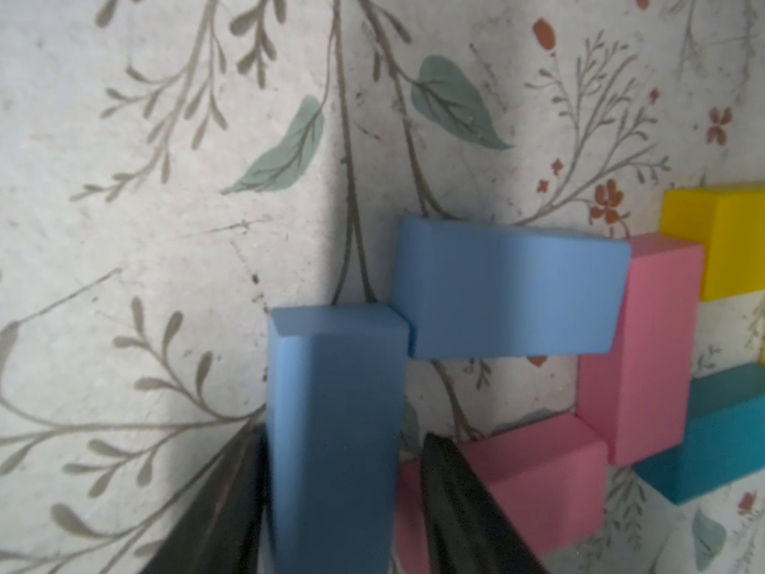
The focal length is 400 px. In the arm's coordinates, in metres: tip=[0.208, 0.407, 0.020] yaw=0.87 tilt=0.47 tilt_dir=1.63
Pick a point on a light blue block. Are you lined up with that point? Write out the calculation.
Light blue block: at (508, 294)
Spot straight below the gripper: (351, 459)
Gap right in the picture: about 0.036 m
Gap up in the picture: about 0.037 m
Picture right, in the arm's axes = (cos(yaw), sin(yaw)) = (cos(0.87), sin(0.87)) = (0.645, 0.764)
Picture up, in the arm's axes = (-sin(yaw), cos(yaw)) = (-0.764, 0.645)
Move = gap right * picture right + gap up * picture up = 0.036 * (0.645, 0.764) + 0.037 * (-0.764, 0.645) = (-0.005, 0.051) m
New position = tip + move = (0.208, 0.407) + (-0.005, 0.051) = (0.203, 0.458) m
Length of the move = sqrt((-0.005)^2 + 0.051^2) = 0.051 m
Lined up (within 0.02 m)? 0.051 >= 0.02, so no
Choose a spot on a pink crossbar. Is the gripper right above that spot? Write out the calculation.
Pink crossbar: at (643, 388)
Spot straight below the gripper: (351, 459)
Gap right in the picture: about 0.087 m
Gap up in the picture: about 0.005 m
Picture right, in the arm's axes = (cos(yaw), sin(yaw)) = (cos(0.87), sin(0.87)) = (0.645, 0.764)
Picture up, in the arm's axes = (-sin(yaw), cos(yaw)) = (-0.764, 0.645)
Move = gap right * picture right + gap up * picture up = 0.087 * (0.645, 0.764) + 0.005 * (-0.764, 0.645) = (0.052, 0.070) m
New position = tip + move = (0.208, 0.407) + (0.052, 0.070) = (0.260, 0.477) m
Length of the move = sqrt(0.052^2 + 0.070^2) = 0.087 m
Lined up (within 0.02 m)? 0.087 >= 0.02, so no
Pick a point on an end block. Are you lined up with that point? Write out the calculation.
End block: at (337, 368)
Spot straight below the gripper: (351, 459)
Gap right in the picture: about -0.006 m
Gap up in the picture: about 0.026 m
Picture right, in the arm's axes = (cos(yaw), sin(yaw)) = (cos(0.87), sin(0.87)) = (0.645, 0.764)
Picture up, in the arm's axes = (-sin(yaw), cos(yaw)) = (-0.764, 0.645)
Move = gap right * picture right + gap up * picture up = -0.006 * (0.645, 0.764) + 0.026 * (-0.764, 0.645) = (-0.024, 0.012) m
New position = tip + move = (0.208, 0.407) + (-0.024, 0.012) = (0.184, 0.419) m
Length of the move = sqrt((-0.024)^2 + 0.012^2) = 0.027 m
Lined up (within 0.02 m)? 0.027 >= 0.02, so no
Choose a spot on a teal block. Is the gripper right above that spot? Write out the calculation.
Teal block: at (726, 438)
Spot straight below the gripper: (351, 459)
Gap right in the picture: about 0.132 m
Gap up in the picture: about -0.020 m (as if seen from straight overhead; perspective puts the point's pixel above the landing spot)
Picture right, in the arm's axes = (cos(yaw), sin(yaw)) = (cos(0.87), sin(0.87)) = (0.645, 0.764)
Picture up, in the arm's axes = (-sin(yaw), cos(yaw)) = (-0.764, 0.645)
Move = gap right * picture right + gap up * picture up = 0.132 * (0.645, 0.764) + (-0.020) * (-0.764, 0.645) = (0.100, 0.088) m
New position = tip + move = (0.208, 0.407) + (0.100, 0.088) = (0.308, 0.495) m
Length of the move = sqrt(0.100^2 + 0.088^2) = 0.133 m
Lined up (within 0.02 m)? 0.133 >= 0.02, so no
